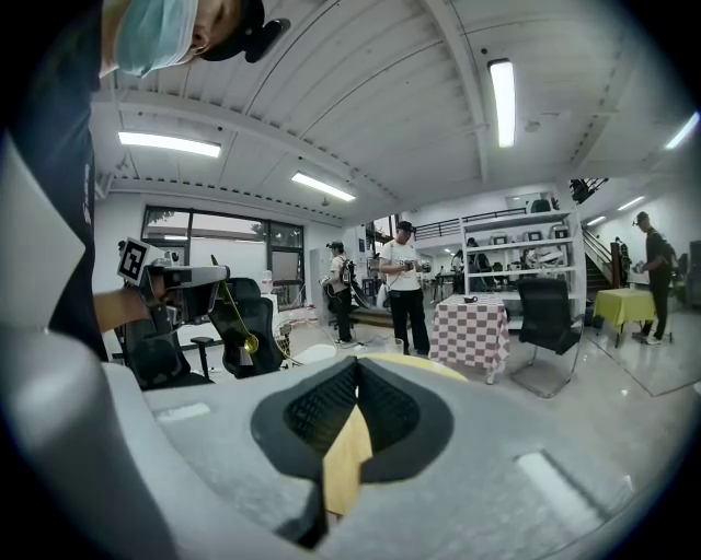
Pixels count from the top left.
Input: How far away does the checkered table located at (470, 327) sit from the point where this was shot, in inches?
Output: Maybe 51.0 inches.
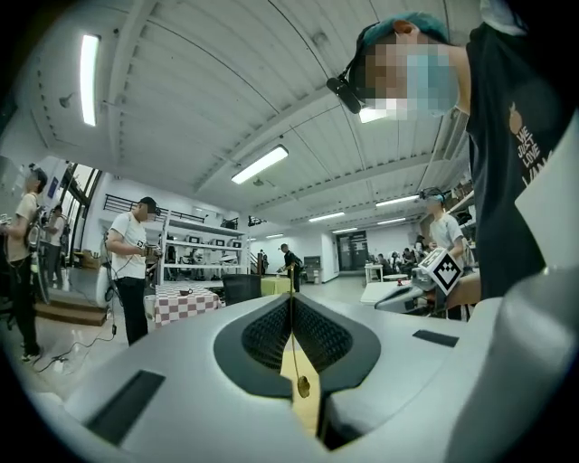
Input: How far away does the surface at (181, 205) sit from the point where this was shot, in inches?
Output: Maybe 255.5 inches.
